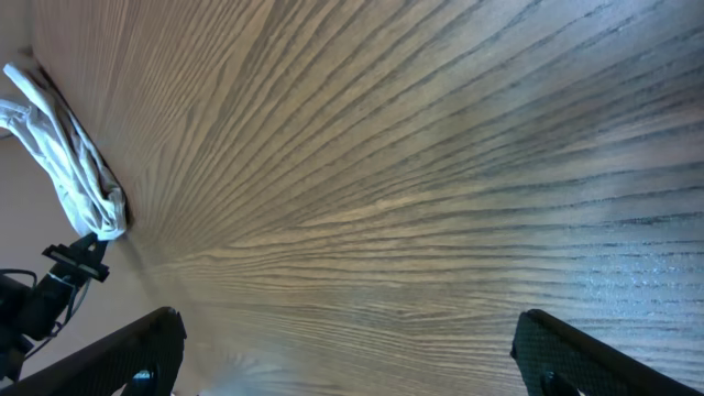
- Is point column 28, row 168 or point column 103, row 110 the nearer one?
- Point column 103, row 110, it seems.
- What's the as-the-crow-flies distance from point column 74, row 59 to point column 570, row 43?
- I get 53.1cm.
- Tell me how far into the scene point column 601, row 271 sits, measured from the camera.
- I'd estimate 13.4cm.
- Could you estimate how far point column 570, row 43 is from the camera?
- Close to 11.1cm.
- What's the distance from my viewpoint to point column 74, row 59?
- About 43.2cm.
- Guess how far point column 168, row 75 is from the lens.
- I'd estimate 29.2cm.
